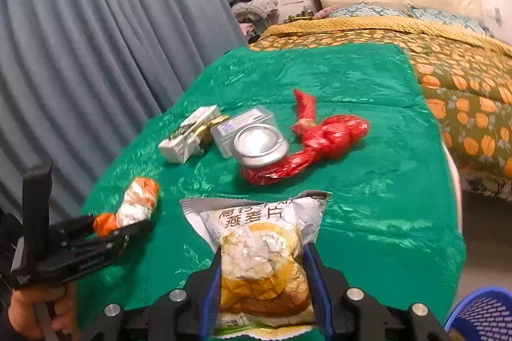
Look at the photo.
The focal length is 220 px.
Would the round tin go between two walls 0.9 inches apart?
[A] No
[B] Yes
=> [A]
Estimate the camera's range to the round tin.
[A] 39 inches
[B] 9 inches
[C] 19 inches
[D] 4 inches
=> [B]
